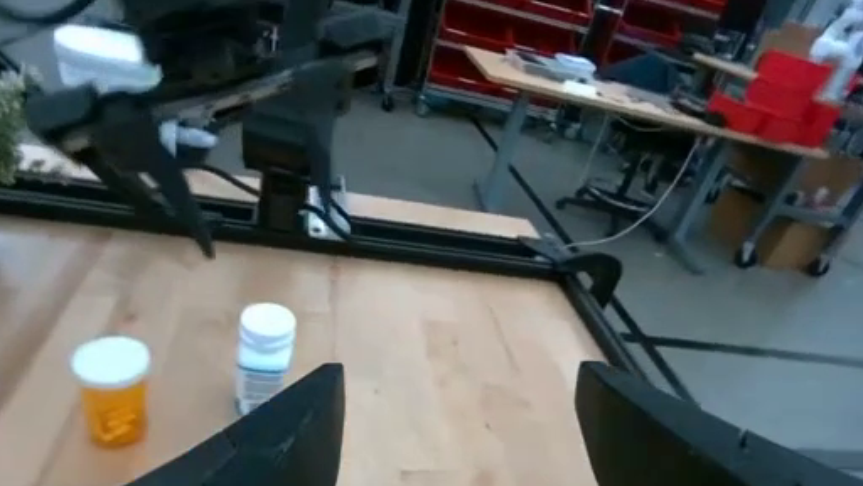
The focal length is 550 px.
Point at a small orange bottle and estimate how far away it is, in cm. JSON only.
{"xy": [110, 360], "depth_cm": 35.1}
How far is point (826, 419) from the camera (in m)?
2.092
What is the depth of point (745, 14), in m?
3.941
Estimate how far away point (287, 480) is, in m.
0.071
